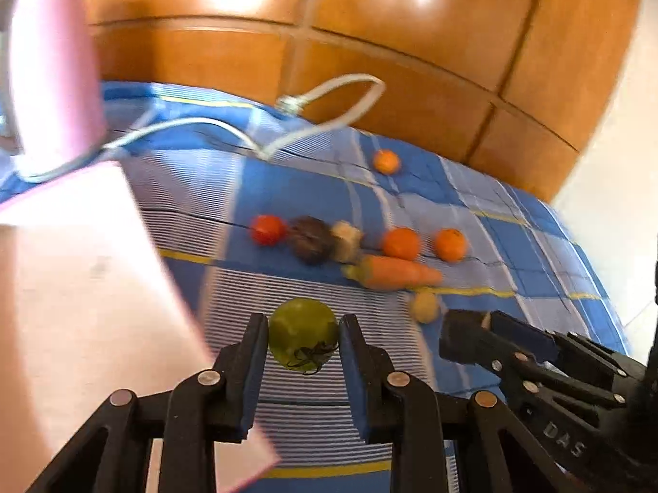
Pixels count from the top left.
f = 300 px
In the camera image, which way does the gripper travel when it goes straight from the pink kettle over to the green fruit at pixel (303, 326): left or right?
Right.

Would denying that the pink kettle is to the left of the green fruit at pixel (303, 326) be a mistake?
Yes.

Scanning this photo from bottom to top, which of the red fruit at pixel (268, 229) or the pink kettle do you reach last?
The pink kettle.

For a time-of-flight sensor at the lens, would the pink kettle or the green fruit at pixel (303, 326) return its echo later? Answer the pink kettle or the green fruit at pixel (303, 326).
The pink kettle.

